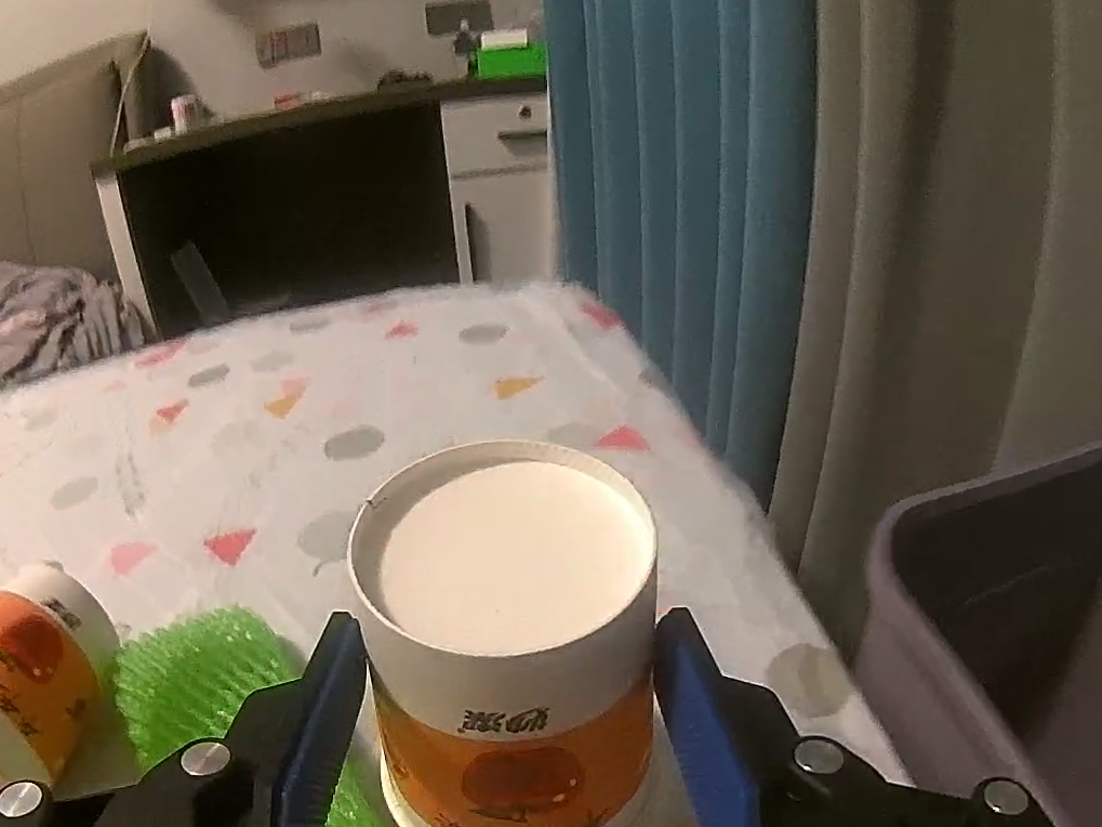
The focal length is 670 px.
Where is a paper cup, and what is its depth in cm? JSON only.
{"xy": [503, 568], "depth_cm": 10.8}
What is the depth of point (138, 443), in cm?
37.6
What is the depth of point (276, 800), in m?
0.071
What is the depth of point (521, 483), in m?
0.125
